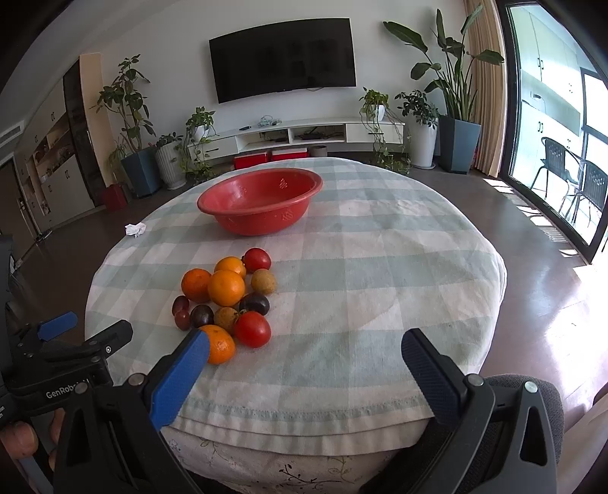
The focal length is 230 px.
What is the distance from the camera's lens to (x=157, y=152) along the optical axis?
5.955 feet

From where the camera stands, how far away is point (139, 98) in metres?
1.530

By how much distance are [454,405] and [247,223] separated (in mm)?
290

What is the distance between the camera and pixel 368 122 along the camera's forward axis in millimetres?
1661

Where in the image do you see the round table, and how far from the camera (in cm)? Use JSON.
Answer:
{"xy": [380, 266], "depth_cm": 26.6}

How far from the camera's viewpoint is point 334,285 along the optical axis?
0.821 ft

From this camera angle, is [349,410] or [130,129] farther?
[130,129]

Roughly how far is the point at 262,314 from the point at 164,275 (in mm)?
178

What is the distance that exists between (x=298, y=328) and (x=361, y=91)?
238.0cm

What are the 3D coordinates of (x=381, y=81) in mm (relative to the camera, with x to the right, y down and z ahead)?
(732, -1748, 1632)

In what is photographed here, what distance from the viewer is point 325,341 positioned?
19.7cm

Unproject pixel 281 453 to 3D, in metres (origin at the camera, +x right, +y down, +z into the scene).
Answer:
(-0.016, 0.132, 0.122)

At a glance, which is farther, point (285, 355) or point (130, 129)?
point (130, 129)

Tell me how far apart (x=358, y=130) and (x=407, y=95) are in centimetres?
72.8

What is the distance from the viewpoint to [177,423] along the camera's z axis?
5.32 inches

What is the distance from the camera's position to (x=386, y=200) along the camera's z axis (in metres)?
0.397

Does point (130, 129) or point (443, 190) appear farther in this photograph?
point (130, 129)

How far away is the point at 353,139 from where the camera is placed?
178.5 centimetres
